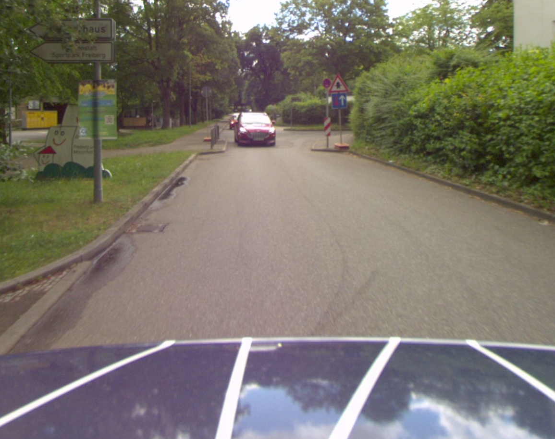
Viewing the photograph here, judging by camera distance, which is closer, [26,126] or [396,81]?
[396,81]

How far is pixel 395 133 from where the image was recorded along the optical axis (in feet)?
43.0

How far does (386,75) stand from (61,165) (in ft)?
35.4

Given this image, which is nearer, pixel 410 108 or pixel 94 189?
pixel 94 189

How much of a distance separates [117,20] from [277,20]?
1326 cm

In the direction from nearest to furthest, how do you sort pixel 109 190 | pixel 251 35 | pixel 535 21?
pixel 109 190
pixel 535 21
pixel 251 35

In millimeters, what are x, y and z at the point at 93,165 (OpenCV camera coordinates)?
(-4484, -1284, 10321)

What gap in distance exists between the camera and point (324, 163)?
14.1 metres

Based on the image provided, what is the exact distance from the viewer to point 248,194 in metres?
9.12

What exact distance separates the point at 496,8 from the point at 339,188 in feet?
123

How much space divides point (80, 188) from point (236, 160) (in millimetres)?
6979

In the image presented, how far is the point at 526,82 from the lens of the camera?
7.41 metres

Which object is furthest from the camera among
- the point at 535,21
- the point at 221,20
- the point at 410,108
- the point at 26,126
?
the point at 26,126

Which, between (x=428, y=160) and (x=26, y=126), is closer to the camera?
(x=428, y=160)

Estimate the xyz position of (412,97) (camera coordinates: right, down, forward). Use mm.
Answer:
(3693, -3354, 11912)

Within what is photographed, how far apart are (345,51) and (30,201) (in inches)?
1118

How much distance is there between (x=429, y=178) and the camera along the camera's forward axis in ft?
32.6

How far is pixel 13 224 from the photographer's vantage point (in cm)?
643

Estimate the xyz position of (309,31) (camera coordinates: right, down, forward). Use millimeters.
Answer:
(2855, -16327, 36271)

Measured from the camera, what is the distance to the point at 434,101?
10.4 meters

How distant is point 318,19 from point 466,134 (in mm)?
32001

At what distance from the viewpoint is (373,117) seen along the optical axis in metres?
15.6

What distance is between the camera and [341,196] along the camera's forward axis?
8.74 metres
